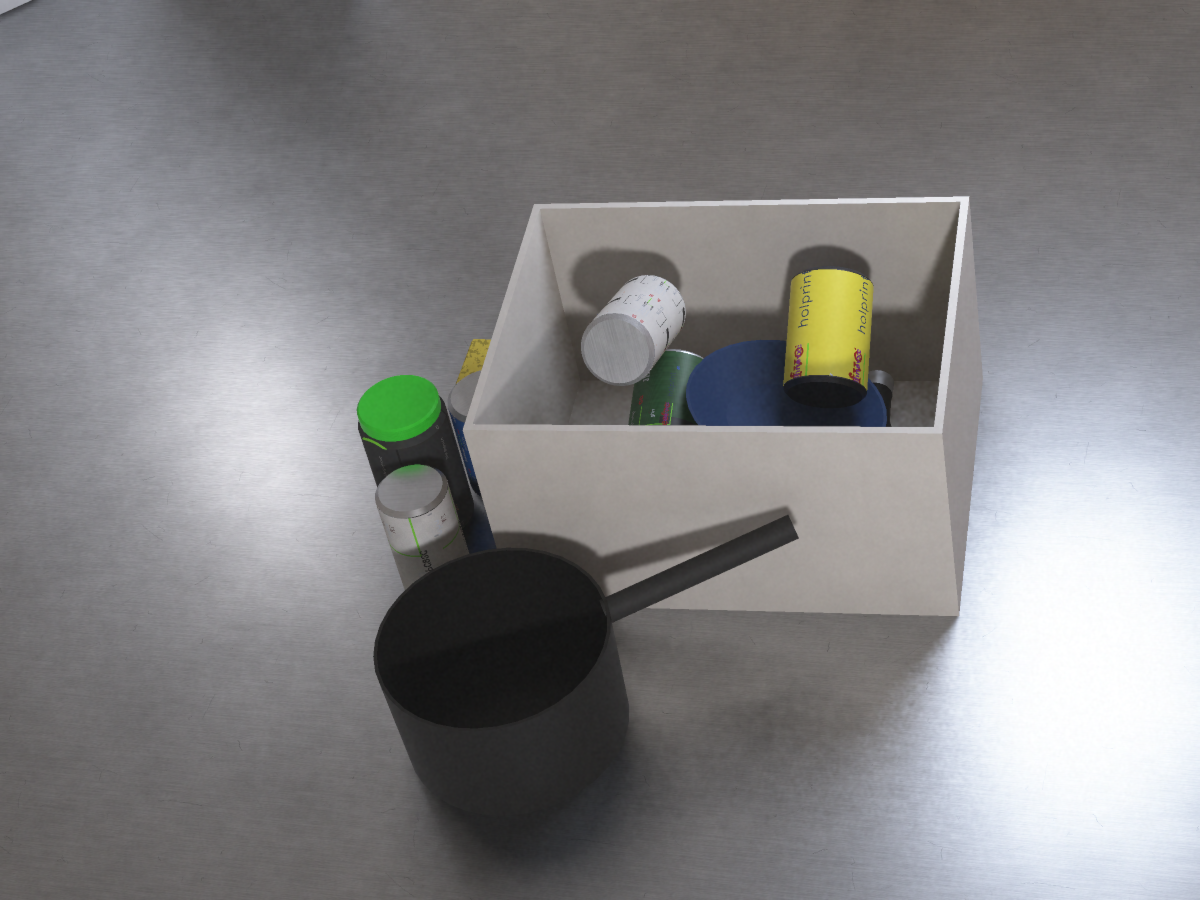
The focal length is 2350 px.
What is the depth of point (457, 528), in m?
2.099
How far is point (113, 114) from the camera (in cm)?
280.3
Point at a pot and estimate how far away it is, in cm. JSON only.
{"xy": [518, 665], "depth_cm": 206.1}
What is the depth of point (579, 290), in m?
2.233
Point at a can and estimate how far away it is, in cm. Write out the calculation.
Position in the image: (633, 330)
Endpoints: (606, 306), (662, 354)
Size in the image = √((662 − 606)² + (354 − 306)²) = 74 px
Physical size ≈ 6.4 cm
Distance = focal length × physical size ÷ size in the image = 2350 × 6.4 ÷ 74 = 203.2 cm
